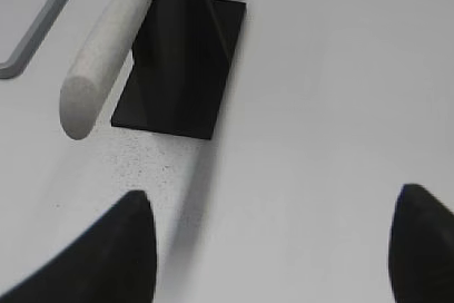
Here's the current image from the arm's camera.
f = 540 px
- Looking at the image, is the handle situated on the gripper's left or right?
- left
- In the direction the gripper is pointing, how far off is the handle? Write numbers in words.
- seventeen centimetres
